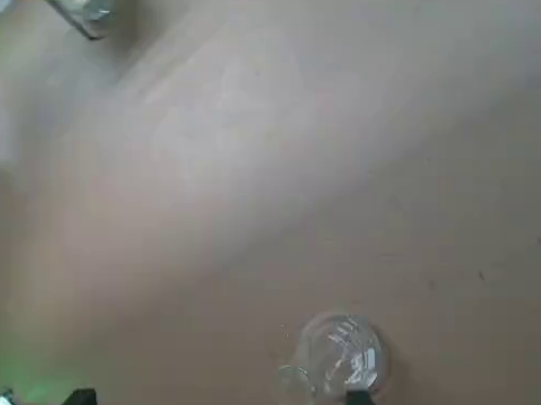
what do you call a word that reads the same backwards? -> A palindrome
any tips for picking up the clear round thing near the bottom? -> Grip it gently and slowly, since it looks like glass or hard plastic and could slip or crack.
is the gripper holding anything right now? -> Nothing that I can see
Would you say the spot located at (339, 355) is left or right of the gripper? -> right
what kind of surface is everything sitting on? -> A plain, smooth-looking surface in a dull beige-brown, with a paler sheen across part of it.
